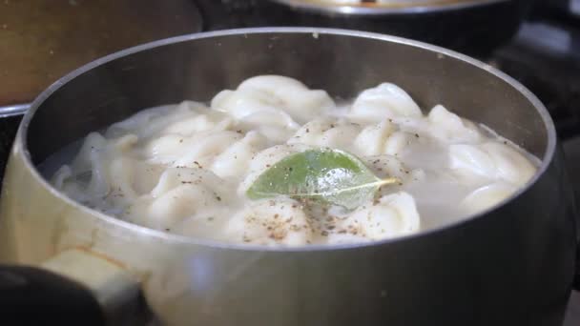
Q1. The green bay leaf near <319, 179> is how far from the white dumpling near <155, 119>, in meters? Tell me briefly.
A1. Looks like 0.112 m.

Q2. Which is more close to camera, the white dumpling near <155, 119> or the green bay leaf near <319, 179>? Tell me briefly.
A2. That's the green bay leaf.

